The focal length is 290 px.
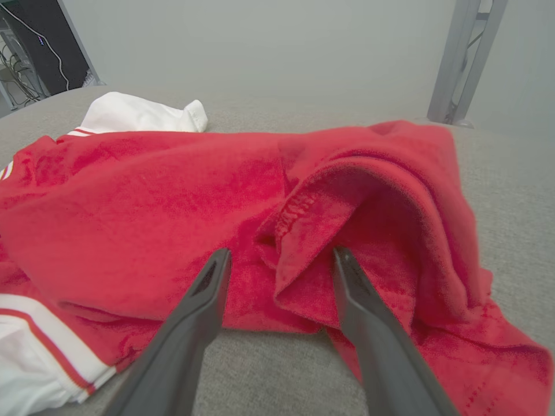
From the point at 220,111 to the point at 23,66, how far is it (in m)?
1.664

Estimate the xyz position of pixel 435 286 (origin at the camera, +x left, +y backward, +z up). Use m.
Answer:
(-0.054, -0.095, -0.027)

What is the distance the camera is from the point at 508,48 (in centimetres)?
45.1

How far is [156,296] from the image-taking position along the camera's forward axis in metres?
0.121

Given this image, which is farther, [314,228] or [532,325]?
[532,325]

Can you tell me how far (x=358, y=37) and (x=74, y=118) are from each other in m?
0.480

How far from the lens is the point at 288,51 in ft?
2.002

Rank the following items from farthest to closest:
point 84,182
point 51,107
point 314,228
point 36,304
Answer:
point 51,107
point 84,182
point 36,304
point 314,228

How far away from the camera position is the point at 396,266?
103 millimetres

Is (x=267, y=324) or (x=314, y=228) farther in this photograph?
(x=267, y=324)

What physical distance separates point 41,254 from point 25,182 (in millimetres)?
123

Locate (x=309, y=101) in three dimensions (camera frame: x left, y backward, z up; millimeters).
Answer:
(-69, -656, 237)

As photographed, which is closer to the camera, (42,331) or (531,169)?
(42,331)

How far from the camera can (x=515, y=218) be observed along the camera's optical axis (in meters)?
0.174

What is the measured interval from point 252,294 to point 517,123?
60.8 centimetres

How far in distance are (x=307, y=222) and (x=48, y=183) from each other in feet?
0.751

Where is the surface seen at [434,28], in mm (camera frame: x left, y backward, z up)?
(-254, -476, 291)

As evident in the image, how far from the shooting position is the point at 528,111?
0.485 metres

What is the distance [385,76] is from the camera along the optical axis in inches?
21.76

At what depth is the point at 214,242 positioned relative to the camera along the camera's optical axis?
0.461ft

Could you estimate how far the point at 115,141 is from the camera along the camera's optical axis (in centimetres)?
20.9

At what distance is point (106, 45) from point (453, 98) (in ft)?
2.996

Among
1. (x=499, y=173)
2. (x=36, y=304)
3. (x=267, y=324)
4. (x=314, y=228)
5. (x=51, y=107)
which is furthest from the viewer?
(x=51, y=107)
